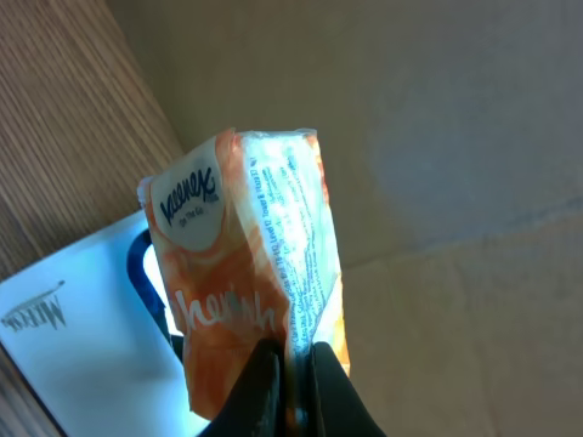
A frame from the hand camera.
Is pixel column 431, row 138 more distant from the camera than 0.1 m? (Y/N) Y
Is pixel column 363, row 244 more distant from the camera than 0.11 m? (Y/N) Y
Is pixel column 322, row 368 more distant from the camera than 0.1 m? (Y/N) N
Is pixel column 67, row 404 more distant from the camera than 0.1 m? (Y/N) Y
